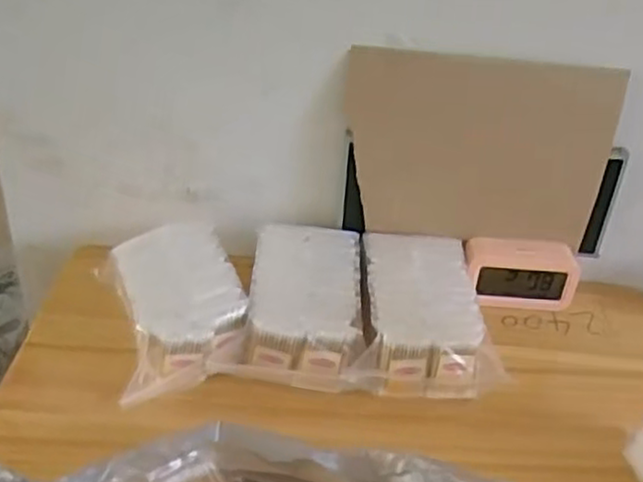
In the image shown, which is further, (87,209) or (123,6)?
(87,209)

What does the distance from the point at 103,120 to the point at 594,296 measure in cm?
66.7

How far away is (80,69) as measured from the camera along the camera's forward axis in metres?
0.846

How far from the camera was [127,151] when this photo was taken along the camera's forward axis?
0.901 metres

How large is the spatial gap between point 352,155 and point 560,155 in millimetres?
240

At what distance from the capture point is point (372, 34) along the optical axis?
0.807m

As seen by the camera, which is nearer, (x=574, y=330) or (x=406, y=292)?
(x=406, y=292)

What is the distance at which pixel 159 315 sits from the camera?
75.2 centimetres

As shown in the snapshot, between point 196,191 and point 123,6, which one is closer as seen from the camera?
point 123,6

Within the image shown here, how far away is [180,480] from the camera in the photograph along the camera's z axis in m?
0.655

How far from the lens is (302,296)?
796 mm

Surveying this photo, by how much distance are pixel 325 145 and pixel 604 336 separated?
418 mm

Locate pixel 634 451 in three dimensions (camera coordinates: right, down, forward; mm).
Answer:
(309, 207, 707)

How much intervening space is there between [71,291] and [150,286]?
0.185m

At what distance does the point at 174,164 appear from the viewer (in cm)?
89.8

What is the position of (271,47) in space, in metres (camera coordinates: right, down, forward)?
(-0.058, -0.223, 0.823)

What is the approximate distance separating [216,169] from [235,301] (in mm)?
199

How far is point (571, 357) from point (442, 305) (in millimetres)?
201

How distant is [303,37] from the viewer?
814mm

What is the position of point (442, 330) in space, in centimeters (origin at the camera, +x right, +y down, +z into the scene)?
(12.9, 9.6, 76.7)

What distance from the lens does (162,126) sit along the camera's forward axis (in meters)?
0.879
